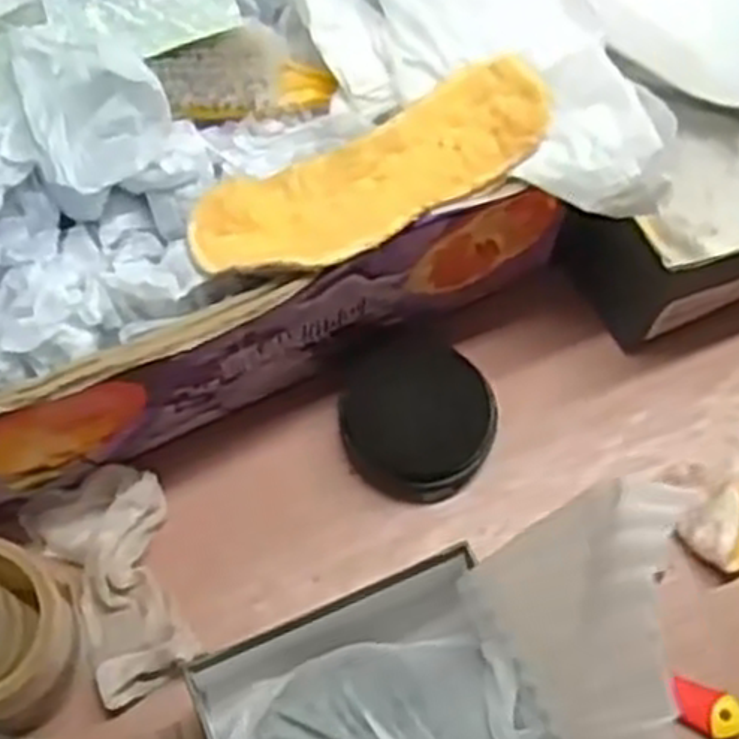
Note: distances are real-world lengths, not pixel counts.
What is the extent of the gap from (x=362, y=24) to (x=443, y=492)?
27.4cm

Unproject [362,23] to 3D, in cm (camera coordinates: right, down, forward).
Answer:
(-0.4, -18.9, 60.7)

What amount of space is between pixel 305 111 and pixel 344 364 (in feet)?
0.500

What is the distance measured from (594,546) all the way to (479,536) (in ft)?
0.741

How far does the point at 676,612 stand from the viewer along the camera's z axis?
24.60 inches

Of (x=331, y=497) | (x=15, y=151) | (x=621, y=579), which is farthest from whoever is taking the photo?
(x=331, y=497)

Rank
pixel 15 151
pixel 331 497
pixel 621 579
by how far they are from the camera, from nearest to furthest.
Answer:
pixel 621 579
pixel 15 151
pixel 331 497

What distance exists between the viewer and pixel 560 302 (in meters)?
0.709

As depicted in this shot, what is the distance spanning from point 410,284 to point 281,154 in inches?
4.19

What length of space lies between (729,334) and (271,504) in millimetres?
313

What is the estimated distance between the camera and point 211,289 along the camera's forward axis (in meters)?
0.574

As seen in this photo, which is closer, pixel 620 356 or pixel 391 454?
pixel 391 454

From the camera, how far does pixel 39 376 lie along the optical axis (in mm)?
532

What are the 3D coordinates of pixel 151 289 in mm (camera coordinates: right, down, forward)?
(-108, -39, 540)

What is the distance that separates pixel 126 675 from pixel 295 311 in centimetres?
21.9

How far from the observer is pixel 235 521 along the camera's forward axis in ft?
2.130

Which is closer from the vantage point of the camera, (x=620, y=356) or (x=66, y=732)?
(x=66, y=732)

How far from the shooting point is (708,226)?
720mm

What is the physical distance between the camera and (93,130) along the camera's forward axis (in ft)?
1.866

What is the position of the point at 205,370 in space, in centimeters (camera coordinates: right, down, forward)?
(-9.1, 0.1, 60.1)

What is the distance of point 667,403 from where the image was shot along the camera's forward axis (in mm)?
691

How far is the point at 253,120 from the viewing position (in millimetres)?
615
